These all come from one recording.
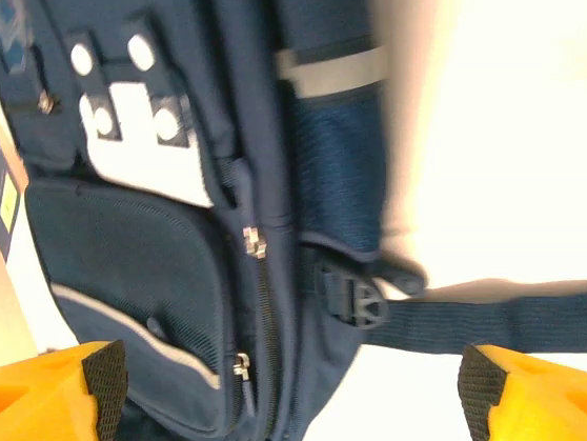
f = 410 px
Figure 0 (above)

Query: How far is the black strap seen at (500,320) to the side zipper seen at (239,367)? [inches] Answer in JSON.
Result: {"result_in": 5.2}
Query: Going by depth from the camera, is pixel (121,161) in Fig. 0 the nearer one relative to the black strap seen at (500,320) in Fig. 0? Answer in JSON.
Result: {"result": false}
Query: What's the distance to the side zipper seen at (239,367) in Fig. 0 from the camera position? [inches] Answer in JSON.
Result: {"result_in": 8.8}
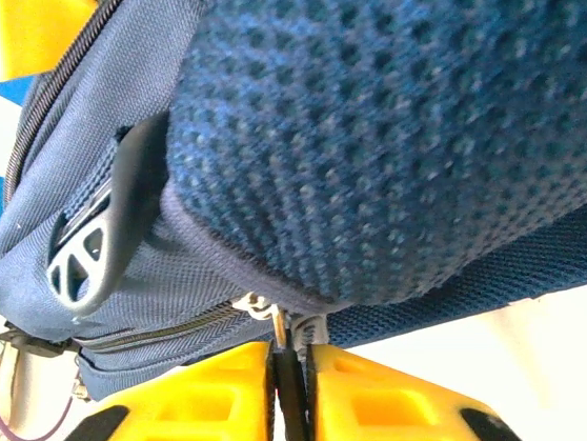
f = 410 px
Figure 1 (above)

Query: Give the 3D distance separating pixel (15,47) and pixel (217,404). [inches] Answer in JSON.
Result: {"result_in": 4.9}
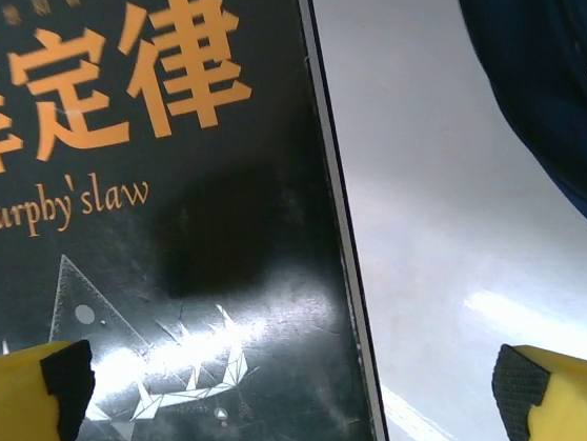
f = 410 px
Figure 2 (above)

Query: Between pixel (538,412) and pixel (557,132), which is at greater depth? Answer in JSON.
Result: {"result": "pixel (557,132)"}
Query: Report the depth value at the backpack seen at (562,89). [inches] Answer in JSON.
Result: {"result_in": 6.2}
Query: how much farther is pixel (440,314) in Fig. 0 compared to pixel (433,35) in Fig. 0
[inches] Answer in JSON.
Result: {"result_in": 1.1}
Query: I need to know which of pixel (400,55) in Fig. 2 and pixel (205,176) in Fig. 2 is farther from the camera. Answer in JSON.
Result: {"result": "pixel (400,55) in Fig. 2"}
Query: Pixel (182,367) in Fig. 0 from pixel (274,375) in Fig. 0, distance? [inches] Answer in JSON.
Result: {"result_in": 2.7}
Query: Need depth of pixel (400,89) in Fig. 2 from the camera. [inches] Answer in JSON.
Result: {"result_in": 10.0}
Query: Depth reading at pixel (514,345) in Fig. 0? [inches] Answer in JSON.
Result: {"result_in": 6.6}
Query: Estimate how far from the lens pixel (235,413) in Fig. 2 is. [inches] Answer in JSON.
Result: {"result_in": 4.5}
